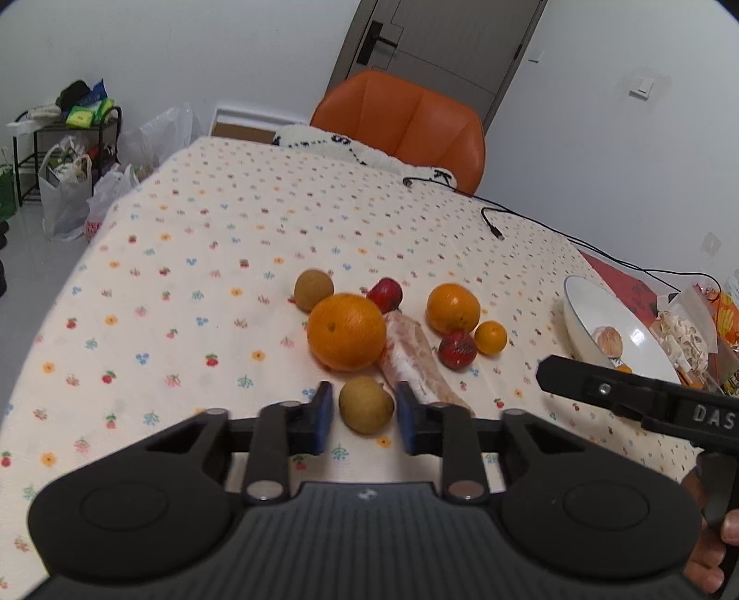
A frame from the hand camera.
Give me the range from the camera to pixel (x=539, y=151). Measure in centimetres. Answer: 129.8
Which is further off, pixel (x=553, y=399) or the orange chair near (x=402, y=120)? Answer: orange chair near (x=402, y=120)
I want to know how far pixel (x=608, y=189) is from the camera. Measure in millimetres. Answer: 969
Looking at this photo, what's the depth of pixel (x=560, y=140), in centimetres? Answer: 118.0
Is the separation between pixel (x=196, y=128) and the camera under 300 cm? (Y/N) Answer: Y
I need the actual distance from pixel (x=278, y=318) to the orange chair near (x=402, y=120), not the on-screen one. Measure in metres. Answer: 0.862
